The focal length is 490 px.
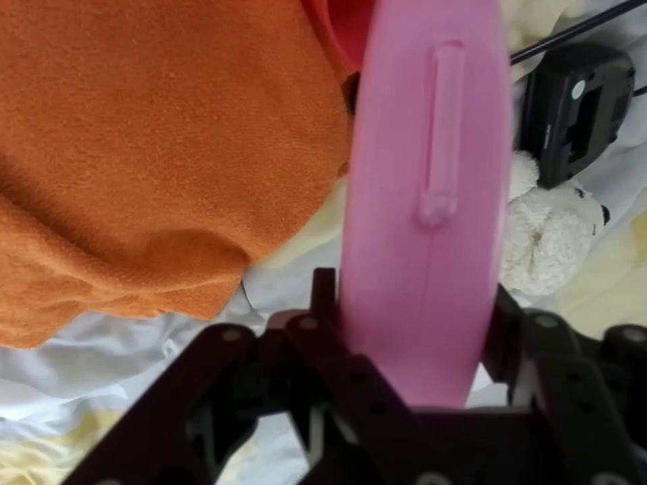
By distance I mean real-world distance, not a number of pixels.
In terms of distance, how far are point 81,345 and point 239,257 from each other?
0.548 feet

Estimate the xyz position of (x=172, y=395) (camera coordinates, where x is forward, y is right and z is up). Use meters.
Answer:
(0.095, -0.029, -0.030)

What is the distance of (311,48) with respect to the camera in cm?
23.1

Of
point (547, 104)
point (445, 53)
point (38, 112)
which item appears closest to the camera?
point (445, 53)

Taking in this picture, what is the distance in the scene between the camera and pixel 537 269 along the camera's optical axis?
383mm

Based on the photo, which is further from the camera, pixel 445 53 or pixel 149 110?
pixel 149 110

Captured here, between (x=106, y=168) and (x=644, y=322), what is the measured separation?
25.19 inches

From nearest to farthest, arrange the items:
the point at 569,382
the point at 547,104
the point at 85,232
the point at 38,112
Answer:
the point at 569,382 < the point at 38,112 < the point at 85,232 < the point at 547,104

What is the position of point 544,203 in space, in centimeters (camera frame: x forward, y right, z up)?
(38.3, 16.8, 3.0)

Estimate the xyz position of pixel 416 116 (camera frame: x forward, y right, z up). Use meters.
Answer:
(0.120, 0.022, 0.030)

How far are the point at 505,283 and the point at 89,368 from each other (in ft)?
1.149

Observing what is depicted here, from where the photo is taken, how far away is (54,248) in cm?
20.4

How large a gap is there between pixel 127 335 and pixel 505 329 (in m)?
0.352

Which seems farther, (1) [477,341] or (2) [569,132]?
(2) [569,132]

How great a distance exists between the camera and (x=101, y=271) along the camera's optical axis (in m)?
0.222

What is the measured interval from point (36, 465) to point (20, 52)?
449 millimetres

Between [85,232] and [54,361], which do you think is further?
[54,361]

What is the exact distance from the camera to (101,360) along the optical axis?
0.409m

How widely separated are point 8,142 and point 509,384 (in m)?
0.190

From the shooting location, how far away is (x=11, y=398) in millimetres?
386

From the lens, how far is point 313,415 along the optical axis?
0.105 meters

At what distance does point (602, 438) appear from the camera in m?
0.079

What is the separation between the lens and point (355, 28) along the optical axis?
20.6cm
